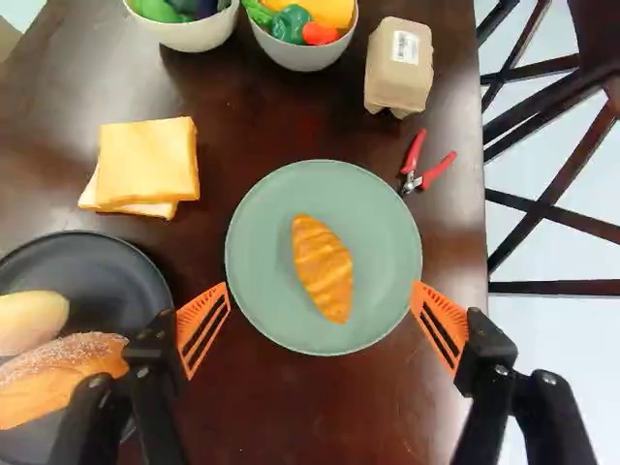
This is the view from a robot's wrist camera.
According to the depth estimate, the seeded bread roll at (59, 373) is 0.204 m from the camera.
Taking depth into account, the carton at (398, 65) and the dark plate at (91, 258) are 0.481 m apart.
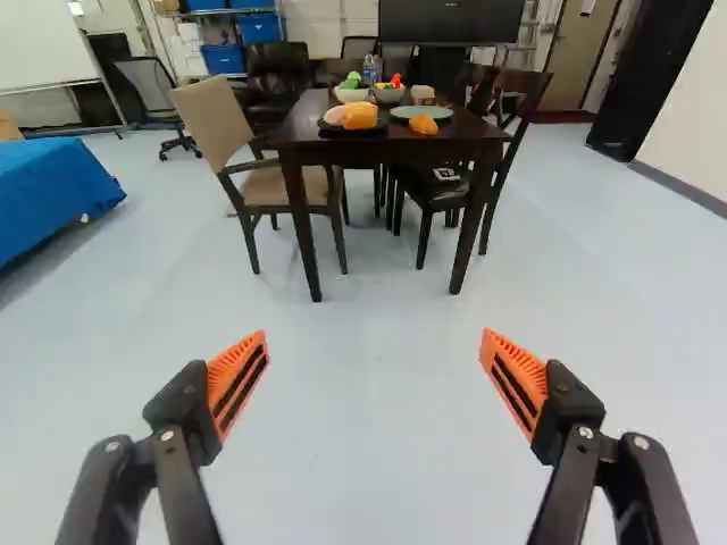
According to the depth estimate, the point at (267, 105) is 3.004 m from the camera.
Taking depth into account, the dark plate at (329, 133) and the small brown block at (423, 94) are 0.640 m apart.
